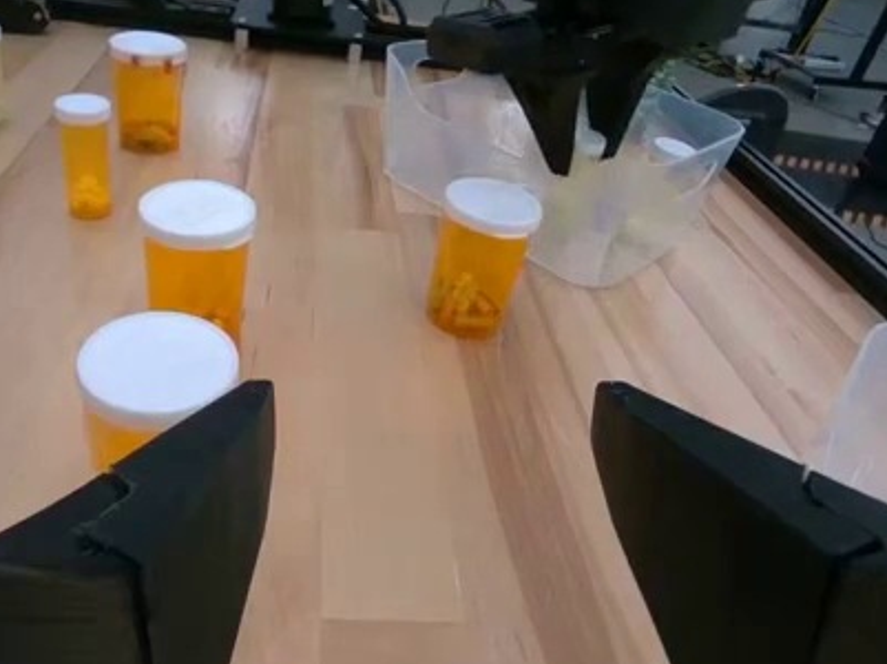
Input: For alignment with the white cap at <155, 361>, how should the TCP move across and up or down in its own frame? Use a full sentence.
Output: In gripper coordinates, pointing the fingers straight at the white cap at <155, 361> calls for a shift of 7.7 centimeters to the left and 4.0 centimeters down.
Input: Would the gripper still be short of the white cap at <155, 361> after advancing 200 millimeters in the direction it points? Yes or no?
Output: no
